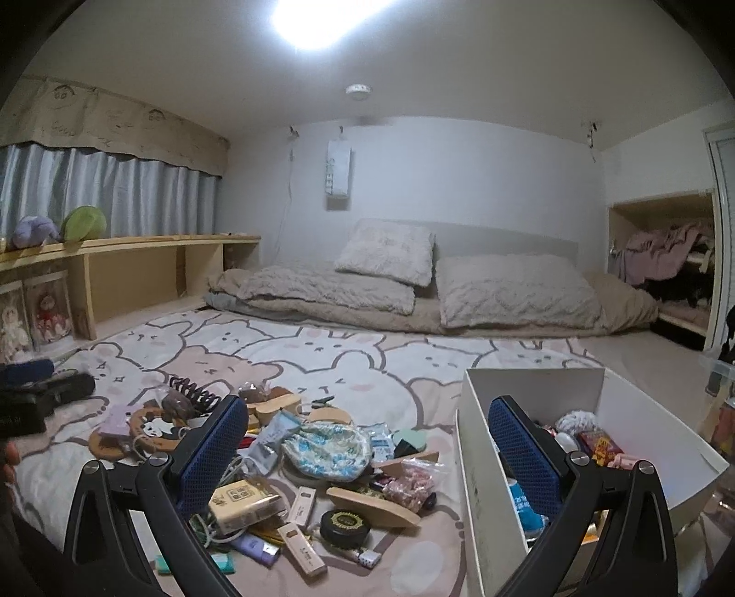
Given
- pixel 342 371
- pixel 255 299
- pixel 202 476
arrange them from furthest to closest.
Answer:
pixel 255 299
pixel 342 371
pixel 202 476

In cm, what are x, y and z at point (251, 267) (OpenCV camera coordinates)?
(-67.3, -27.9, 149.2)

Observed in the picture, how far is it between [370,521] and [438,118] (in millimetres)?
1560

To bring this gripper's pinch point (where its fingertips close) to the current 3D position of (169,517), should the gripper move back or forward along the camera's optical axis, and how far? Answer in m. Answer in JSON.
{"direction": "back", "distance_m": 0.089}

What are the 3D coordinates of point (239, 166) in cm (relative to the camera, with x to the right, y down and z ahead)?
(-76.2, -87.3, 136.5)

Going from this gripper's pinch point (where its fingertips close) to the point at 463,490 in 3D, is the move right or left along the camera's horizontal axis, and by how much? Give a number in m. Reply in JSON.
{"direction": "right", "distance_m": 0.098}

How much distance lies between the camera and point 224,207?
1.437 metres

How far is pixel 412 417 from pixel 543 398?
22.0cm

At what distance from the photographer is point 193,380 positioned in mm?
529

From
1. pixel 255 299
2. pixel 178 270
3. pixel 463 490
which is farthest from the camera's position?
pixel 178 270

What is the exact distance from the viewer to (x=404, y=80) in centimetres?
85.5

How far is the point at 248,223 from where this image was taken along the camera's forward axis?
4.720 feet

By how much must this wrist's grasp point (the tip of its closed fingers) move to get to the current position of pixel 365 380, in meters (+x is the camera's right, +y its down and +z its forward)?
(-0.011, 0.098, 0.461)

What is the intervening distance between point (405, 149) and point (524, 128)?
663mm

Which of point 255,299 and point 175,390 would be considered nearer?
point 175,390

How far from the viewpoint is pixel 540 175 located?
1135mm

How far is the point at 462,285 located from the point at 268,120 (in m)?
1.290

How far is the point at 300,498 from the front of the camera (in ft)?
0.832

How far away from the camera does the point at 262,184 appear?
1.373 metres

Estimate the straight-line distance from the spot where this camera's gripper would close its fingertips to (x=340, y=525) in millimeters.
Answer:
182

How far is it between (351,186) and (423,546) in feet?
4.645

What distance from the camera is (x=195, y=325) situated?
830 millimetres

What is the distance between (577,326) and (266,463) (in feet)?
3.433

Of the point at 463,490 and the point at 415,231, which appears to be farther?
the point at 415,231

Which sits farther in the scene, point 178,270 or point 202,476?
point 178,270

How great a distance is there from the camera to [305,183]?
1.339m

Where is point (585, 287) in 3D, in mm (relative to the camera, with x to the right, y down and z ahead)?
(863, -115, 897)
